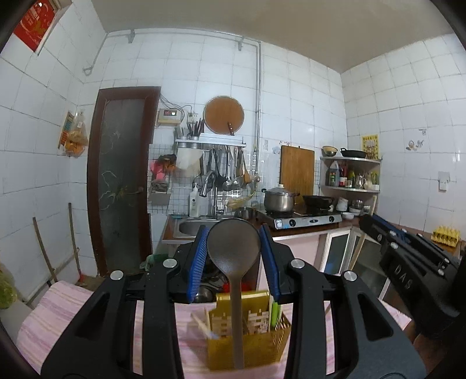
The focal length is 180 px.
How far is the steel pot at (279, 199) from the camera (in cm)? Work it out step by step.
Actual size ≈ 23.3 cm
Opposite edges: (264, 198), (295, 198)
Apparent size = 295 − 264 = 31 px
Distance from the camera = focal length × actual size ÷ apparent size = 180 × 23.3 ÷ 31 = 135.3 cm
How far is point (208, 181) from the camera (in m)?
1.39
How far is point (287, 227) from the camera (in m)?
1.18
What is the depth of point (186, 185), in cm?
146.8
